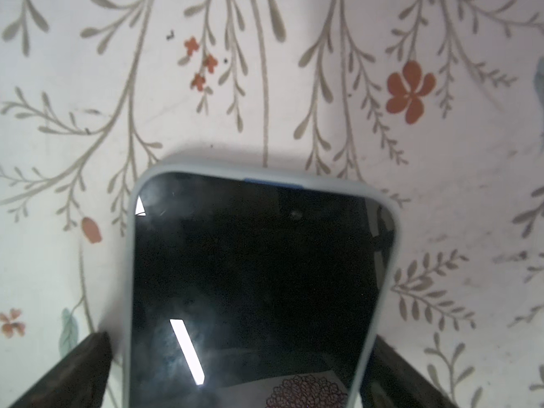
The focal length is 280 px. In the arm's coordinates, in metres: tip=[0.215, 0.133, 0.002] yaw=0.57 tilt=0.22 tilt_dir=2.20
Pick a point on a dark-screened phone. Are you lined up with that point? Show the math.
Dark-screened phone: at (257, 286)
Spot straight below the gripper: (229, 349)
Gap right in the picture ≈ 0.009 m
Gap up in the picture ≈ 0.027 m
Picture right, in the arm's axes = (cos(yaw), sin(yaw)) = (cos(0.57), sin(0.57)) = (0.842, 0.540)
Picture up, in the arm's axes = (-sin(yaw), cos(yaw)) = (-0.540, 0.842)
Move = gap right × picture right + gap up × picture up = 0.009 × (0.842, 0.540) + 0.027 × (-0.540, 0.842) = (-0.007, 0.028) m
Goal = tip + move = (0.215, 0.133) + (-0.007, 0.028) = (0.208, 0.161) m
Length of the move = √((-0.007)² + 0.028²) = 0.029 m
Lined up (within 0.02 m)? 0.029 ≥ 0.02, so no
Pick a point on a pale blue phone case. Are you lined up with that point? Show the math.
Pale blue phone case: at (128, 286)
Spot straight below the gripper: (229, 349)
Gap right in the picture ≈ -0.029 m
Gap up in the picture ≈ 0.028 m
Picture right, in the arm's axes = (cos(yaw), sin(yaw)) = (cos(0.57), sin(0.57)) = (0.842, 0.540)
Picture up, in the arm's axes = (-sin(yaw), cos(yaw)) = (-0.540, 0.842)
Move = gap right × picture right + gap up × picture up = -0.029 × (0.842, 0.540) + 0.028 × (-0.540, 0.842) = (-0.040, 0.008) m
Goal = tip + move = (0.215, 0.133) + (-0.040, 0.008) = (0.175, 0.141) m
Length of the move = √((-0.040)² + 0.008²) = 0.041 m
Lined up (within 0.02 m)? 0.041 ≥ 0.02, so no
